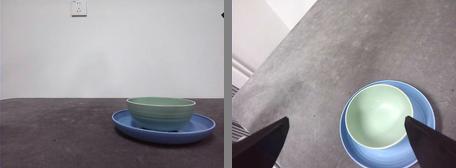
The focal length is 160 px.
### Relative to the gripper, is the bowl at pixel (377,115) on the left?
No.

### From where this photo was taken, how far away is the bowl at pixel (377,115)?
It's 36.8 centimetres away.

